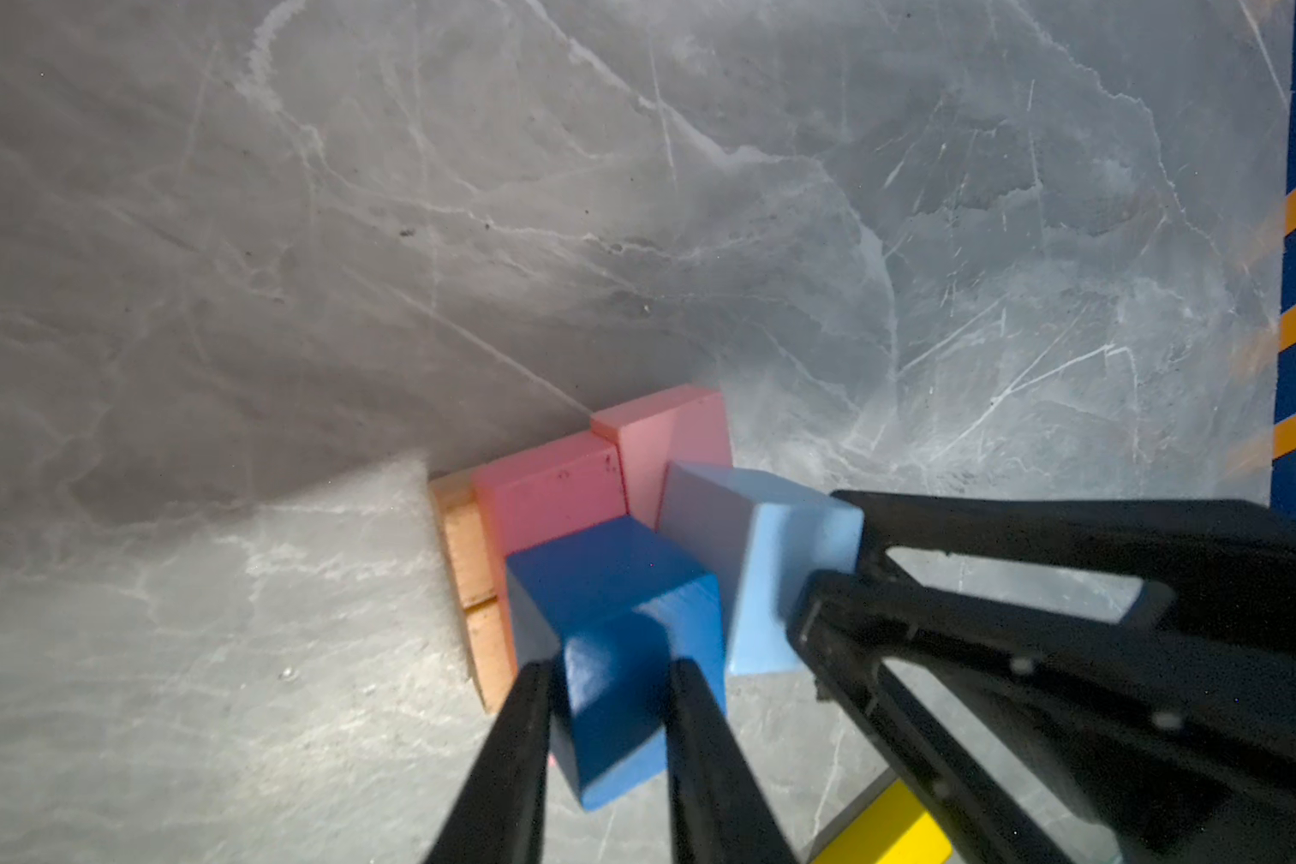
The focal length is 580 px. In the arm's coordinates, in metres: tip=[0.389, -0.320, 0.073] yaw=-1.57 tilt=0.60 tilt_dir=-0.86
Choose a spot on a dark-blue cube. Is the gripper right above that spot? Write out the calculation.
Dark-blue cube: at (616, 605)
Spot straight below the gripper: (604, 699)
Error right in the image: about 0.001 m
Error up in the image: about 0.015 m
Image right, in the arm's axes = (cos(yaw), sin(yaw)) = (cos(-1.57), sin(-1.57)) = (0.001, -1.000)
Image up, in the arm's axes = (-sin(yaw), cos(yaw)) = (1.000, 0.001)
Move = error right * image right + error up * image up = 0.001 * (0.001, -1.000) + 0.015 * (1.000, 0.001) = (0.015, -0.001) m
Target = tip + move = (0.389, -0.320) + (0.015, -0.001) = (0.404, -0.321) m
Distance to move = sqrt(0.015^2 + (-0.001)^2) = 0.015 m
Lined up (within 0.02 m)? 0.015 < 0.02, so yes
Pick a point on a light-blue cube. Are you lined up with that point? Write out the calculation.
Light-blue cube: at (759, 527)
Spot straight below the gripper: (604, 699)
Error right in the image: about 0.030 m
Error up in the image: about 0.023 m
Image right, in the arm's axes = (cos(yaw), sin(yaw)) = (cos(-1.57), sin(-1.57)) = (0.001, -1.000)
Image up, in the arm's axes = (-sin(yaw), cos(yaw)) = (1.000, 0.001)
Move = error right * image right + error up * image up = 0.030 * (0.001, -1.000) + 0.023 * (1.000, 0.001) = (0.023, -0.030) m
Target = tip + move = (0.389, -0.320) + (0.023, -0.030) = (0.412, -0.350) m
Distance to move = sqrt(0.023^2 + (-0.030)^2) = 0.038 m
Lined up (within 0.02 m)? 0.038 >= 0.02, so no
